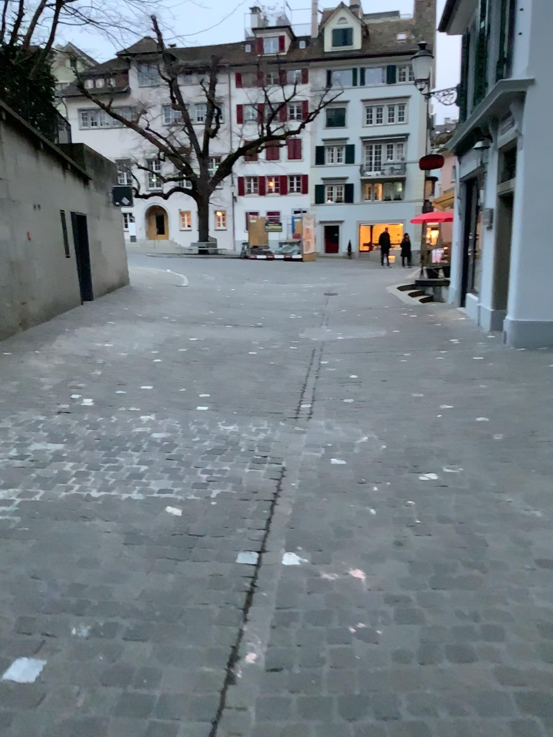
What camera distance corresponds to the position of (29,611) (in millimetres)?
2282

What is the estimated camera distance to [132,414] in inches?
189

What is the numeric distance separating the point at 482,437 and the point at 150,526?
2.24m

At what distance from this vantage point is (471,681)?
1.87 meters

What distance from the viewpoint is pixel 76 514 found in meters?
3.08

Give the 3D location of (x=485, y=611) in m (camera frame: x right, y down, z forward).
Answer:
(0.74, 0.85, 2.20)

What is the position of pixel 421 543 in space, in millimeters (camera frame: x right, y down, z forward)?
(628, 763, 2722)

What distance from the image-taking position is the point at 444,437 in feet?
13.5

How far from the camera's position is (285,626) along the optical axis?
221cm

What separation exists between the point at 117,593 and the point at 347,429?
2.36 m

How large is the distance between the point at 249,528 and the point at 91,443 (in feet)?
5.38

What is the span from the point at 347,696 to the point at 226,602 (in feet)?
2.14

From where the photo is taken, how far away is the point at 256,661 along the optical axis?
6.68 ft

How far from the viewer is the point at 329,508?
3149 mm

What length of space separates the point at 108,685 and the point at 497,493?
2082mm

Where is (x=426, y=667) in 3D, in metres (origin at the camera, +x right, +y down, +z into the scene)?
(0.47, 0.93, 1.95)

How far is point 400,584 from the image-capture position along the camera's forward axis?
242cm

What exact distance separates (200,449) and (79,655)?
2042 mm
